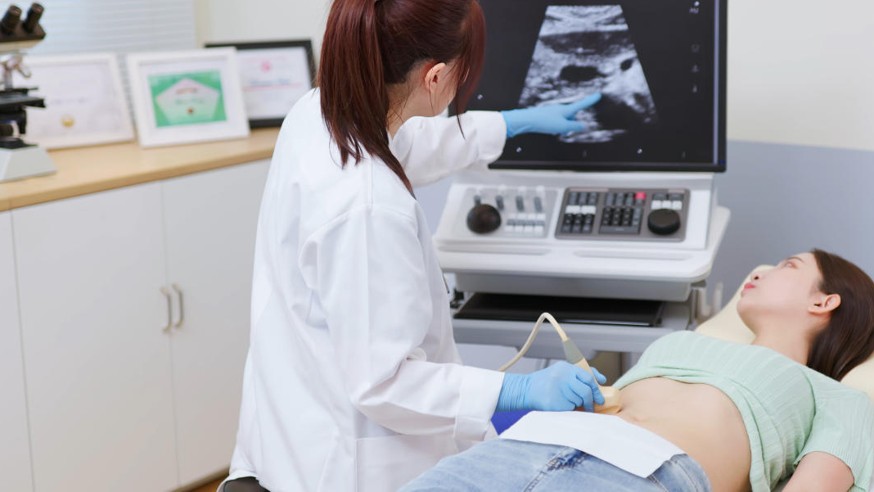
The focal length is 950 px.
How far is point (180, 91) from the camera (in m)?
2.60
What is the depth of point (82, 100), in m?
2.50
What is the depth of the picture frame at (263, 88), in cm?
279.9
